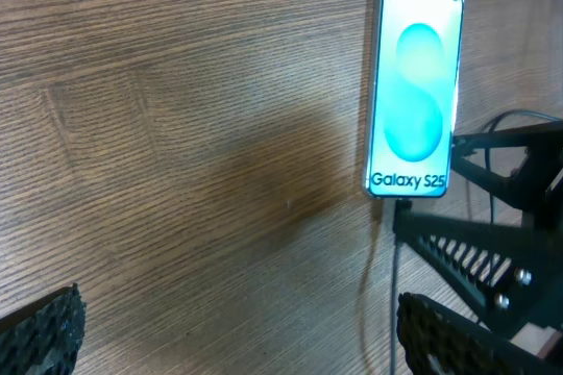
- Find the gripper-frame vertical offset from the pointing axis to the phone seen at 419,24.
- up by 2.9 inches
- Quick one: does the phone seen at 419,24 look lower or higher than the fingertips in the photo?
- higher
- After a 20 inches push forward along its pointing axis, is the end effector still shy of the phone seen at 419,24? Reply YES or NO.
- NO
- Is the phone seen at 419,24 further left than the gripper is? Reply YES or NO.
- NO
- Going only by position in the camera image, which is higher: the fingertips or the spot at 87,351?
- the fingertips
